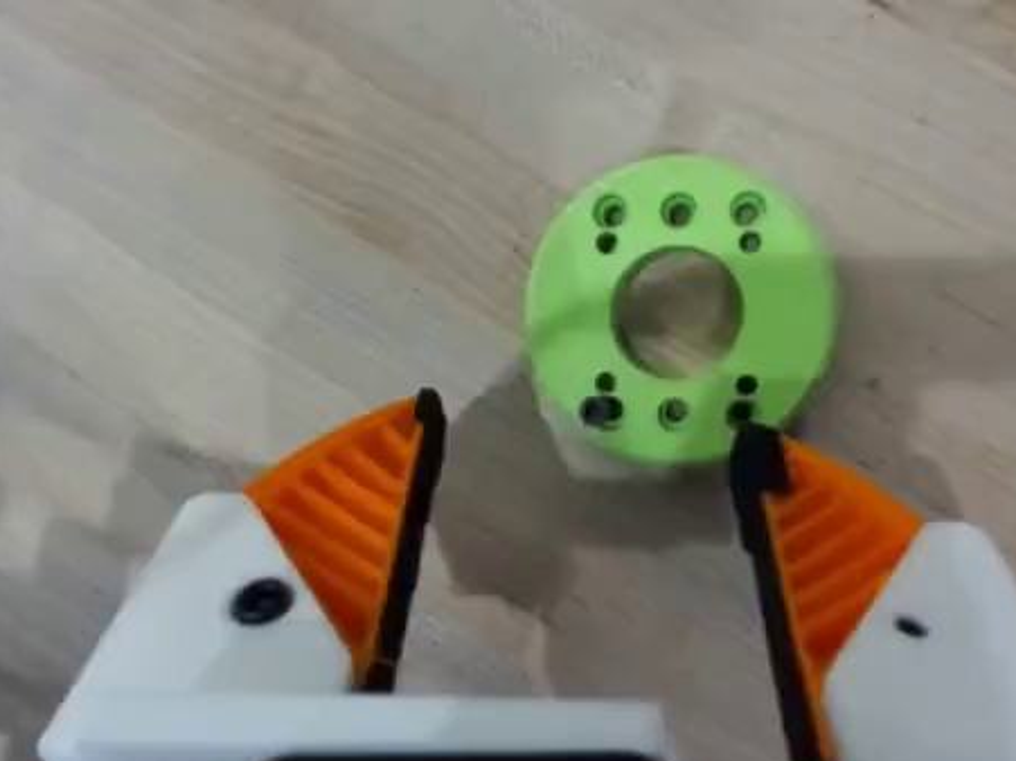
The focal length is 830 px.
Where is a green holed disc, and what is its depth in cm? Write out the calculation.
Pixel: (681, 201)
Endpoints: (526, 309), (834, 309)
Size in pixels = 834 - 526 = 308 px
Actual size ≈ 8.7 cm
Depth = focal length · actual size / size in pixels = 830 · 8.7 / 308 = 23.4 cm
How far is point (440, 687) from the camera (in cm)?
27.3
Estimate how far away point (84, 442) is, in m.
0.286
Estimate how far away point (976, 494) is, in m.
0.243
